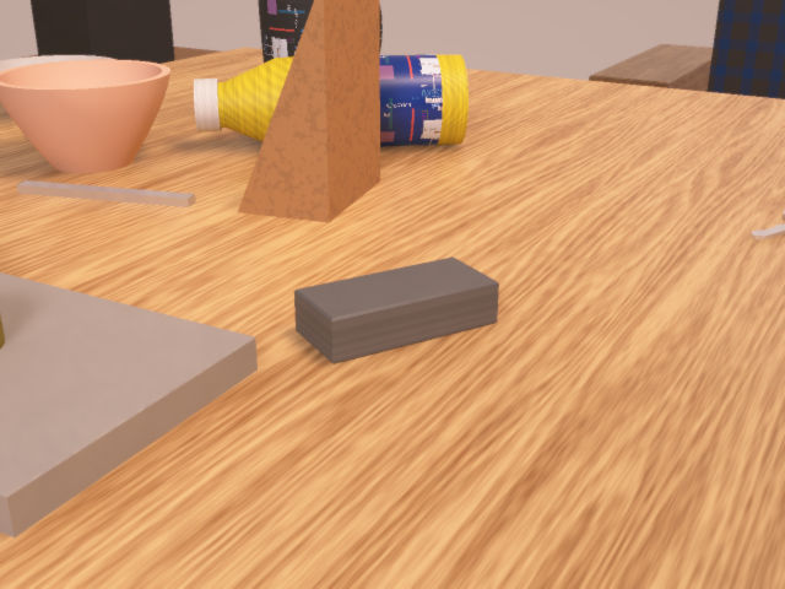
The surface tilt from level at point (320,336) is 90 degrees.
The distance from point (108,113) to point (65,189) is 2 inches.
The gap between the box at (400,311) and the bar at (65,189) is 6 inches.
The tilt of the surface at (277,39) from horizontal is 88 degrees.
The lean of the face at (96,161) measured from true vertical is 33 degrees.
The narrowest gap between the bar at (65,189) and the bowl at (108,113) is 1 inch.
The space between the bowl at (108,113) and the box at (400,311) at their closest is 8 inches.
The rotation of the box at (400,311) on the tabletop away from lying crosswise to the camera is 30 degrees.
